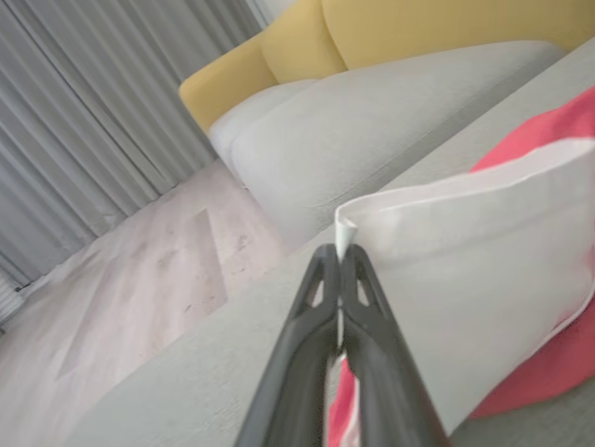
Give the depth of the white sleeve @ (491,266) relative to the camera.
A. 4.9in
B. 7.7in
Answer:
A.
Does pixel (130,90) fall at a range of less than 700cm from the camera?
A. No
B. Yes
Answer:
B.
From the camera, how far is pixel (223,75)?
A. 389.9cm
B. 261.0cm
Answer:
B.
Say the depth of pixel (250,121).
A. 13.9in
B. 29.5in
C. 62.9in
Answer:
C.
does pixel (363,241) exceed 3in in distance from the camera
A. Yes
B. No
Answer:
A.
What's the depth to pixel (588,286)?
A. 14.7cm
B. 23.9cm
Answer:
A.
